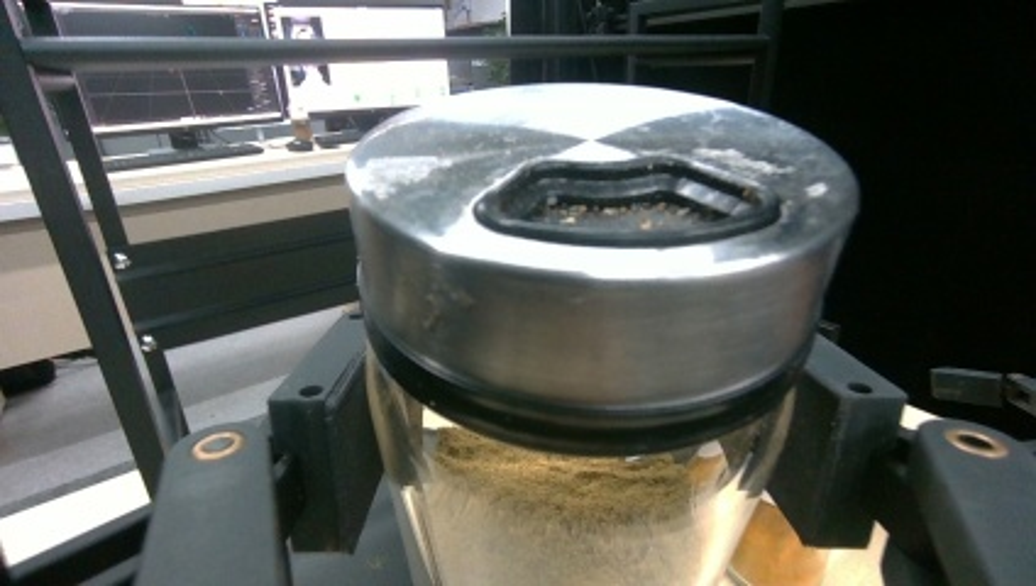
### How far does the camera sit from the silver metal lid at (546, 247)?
5.0 centimetres

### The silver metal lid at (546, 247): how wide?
5.1 centimetres

